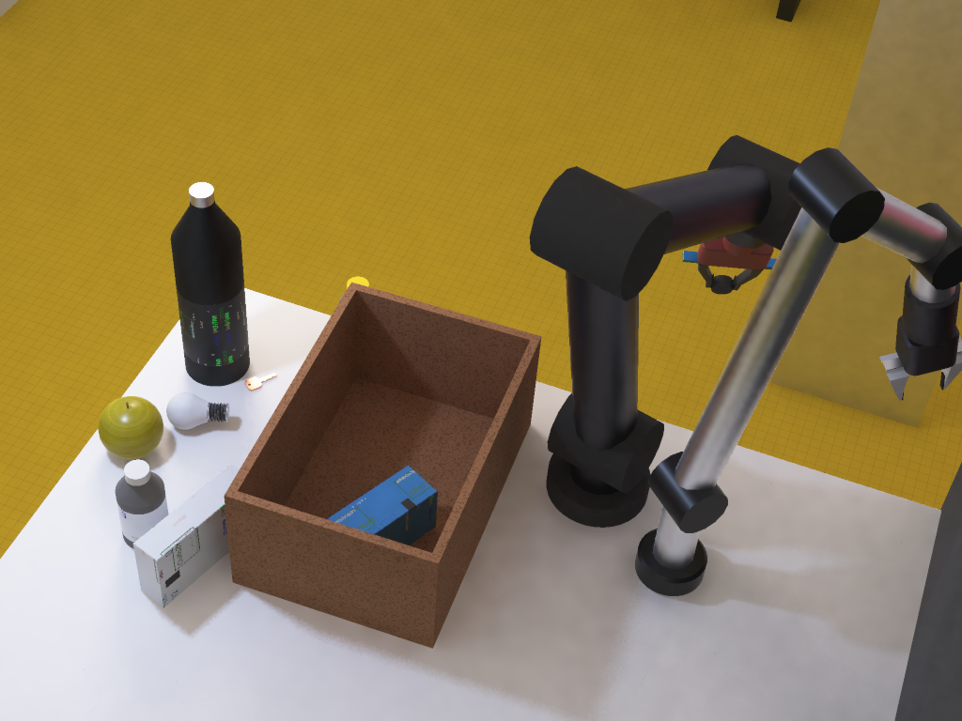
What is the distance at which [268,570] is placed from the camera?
6.071ft

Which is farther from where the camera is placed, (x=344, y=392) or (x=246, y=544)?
(x=344, y=392)

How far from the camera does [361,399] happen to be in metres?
2.109

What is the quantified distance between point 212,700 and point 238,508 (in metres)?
0.223

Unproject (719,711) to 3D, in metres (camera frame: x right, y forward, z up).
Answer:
(0.277, 1.812, -0.408)

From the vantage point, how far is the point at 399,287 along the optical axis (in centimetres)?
353.5

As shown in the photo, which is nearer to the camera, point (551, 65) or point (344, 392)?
point (344, 392)

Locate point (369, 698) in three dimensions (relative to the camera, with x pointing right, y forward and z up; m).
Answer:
(-0.128, 1.797, -0.391)

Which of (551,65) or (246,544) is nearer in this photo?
(246,544)

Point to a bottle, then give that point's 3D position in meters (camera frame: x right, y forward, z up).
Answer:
[140, 500], at (-0.406, 1.857, -0.167)

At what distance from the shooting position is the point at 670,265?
143.29 inches

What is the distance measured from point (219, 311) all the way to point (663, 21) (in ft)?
8.579

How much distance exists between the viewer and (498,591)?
1.909 metres

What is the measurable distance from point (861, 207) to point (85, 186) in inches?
100.77

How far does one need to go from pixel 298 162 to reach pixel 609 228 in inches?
93.42

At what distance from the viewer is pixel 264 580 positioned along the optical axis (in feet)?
6.132

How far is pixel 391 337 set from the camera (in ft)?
6.745

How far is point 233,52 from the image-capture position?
4.111 m
